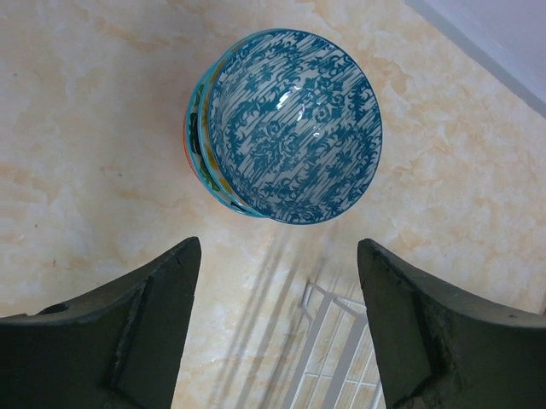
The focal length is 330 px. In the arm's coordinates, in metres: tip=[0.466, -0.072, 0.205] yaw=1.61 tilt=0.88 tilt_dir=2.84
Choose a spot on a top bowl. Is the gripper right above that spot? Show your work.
Top bowl: pixel (294, 118)
Spot straight below the gripper: (211, 215)
Offset right in the image: about 0.048 m
Offset up in the image: about 0.078 m
Image right, in the arm's axes = (cos(yaw), sin(yaw)) = (cos(1.61), sin(1.61)) = (-0.039, 0.999)
Image up, in the arm's axes = (-sin(yaw), cos(yaw)) = (-0.999, -0.039)
Move = offset right * image right + offset up * image up = 0.048 * (-0.039, 0.999) + 0.078 * (-0.999, -0.039) = (-0.080, 0.045) m
Goal = tip + move = (0.466, -0.072) + (-0.080, 0.045) = (0.386, -0.027) m
Distance to move = sqrt((-0.080)^2 + 0.045^2) = 0.092 m
Lined up (within 0.02 m)? 0.092 >= 0.02, so no
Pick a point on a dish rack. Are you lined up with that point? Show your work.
Dish rack: pixel (336, 374)
Spot straight below the gripper: (211, 215)
Offset right in the image: about 0.084 m
Offset up in the image: about -0.128 m
Image right, in the arm's axes = (cos(yaw), sin(yaw)) = (cos(1.61), sin(1.61)) = (-0.039, 0.999)
Image up, in the arm's axes = (-sin(yaw), cos(yaw)) = (-0.999, -0.039)
Move = offset right * image right + offset up * image up = 0.084 * (-0.039, 0.999) + (-0.128) * (-0.999, -0.039) = (0.125, 0.089) m
Goal = tip + move = (0.466, -0.072) + (0.125, 0.089) = (0.591, 0.017) m
Distance to move = sqrt(0.125^2 + 0.089^2) = 0.153 m
Lined up (within 0.02 m)? 0.153 >= 0.02, so no
